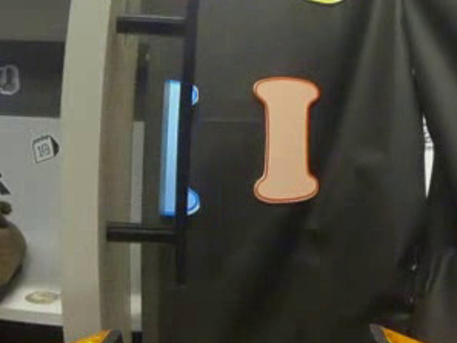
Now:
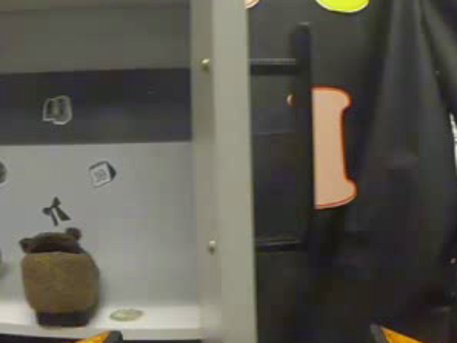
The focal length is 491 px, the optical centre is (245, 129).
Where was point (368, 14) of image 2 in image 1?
[347, 7]
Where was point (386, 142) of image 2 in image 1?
[354, 138]
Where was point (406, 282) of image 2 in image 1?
[365, 284]
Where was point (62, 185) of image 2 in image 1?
[4, 157]
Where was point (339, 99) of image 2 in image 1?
[307, 91]
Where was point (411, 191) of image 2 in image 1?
[376, 191]
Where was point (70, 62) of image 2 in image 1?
[23, 32]
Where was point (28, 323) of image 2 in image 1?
out of view
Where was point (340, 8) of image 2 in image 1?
out of view
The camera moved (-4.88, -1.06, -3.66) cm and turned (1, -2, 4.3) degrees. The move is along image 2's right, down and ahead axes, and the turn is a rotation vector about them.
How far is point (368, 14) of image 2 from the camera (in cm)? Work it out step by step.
Same point in image 1: (347, 7)
Lens distortion: too large to triangulate
Estimated depth ≈ 118.3 cm
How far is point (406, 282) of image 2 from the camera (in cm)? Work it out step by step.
Same point in image 1: (365, 284)
Lens distortion: too large to triangulate
Estimated depth ≈ 111.2 cm
